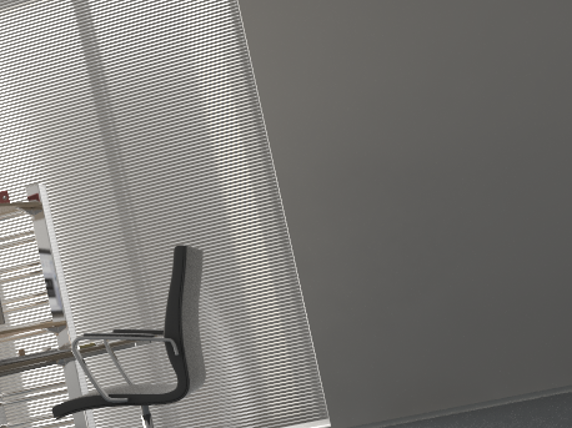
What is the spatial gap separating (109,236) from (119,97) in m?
0.79

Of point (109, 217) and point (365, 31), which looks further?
point (109, 217)

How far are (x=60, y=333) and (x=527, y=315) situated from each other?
2.32 metres

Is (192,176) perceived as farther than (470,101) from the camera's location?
Yes

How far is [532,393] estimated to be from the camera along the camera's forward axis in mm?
5546

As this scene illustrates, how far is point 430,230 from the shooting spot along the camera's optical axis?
5731mm

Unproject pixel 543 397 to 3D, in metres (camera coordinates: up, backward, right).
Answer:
(-0.92, -5.50, 1.30)

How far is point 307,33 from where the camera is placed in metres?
5.95

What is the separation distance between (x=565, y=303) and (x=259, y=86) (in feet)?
6.53

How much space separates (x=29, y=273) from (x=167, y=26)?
65.5 inches

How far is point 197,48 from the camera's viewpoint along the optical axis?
620 centimetres

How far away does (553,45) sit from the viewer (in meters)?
5.57

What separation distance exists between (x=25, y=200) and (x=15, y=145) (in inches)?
12.8

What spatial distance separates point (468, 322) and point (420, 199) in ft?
2.26

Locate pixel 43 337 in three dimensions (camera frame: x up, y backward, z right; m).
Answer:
(-0.71, -6.44, -1.40)

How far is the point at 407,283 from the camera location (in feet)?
18.9

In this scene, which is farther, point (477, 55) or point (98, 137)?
point (98, 137)

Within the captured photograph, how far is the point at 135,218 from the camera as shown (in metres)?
6.29

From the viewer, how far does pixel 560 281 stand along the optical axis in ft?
18.2

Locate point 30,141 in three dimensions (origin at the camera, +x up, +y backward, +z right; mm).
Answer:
(417, -6494, -1473)

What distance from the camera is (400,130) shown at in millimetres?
5789
